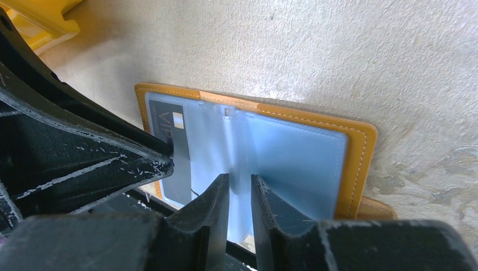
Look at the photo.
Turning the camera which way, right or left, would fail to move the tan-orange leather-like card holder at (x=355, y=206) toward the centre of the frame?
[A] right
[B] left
B
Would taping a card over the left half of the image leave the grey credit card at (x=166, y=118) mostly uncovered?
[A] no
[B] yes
A
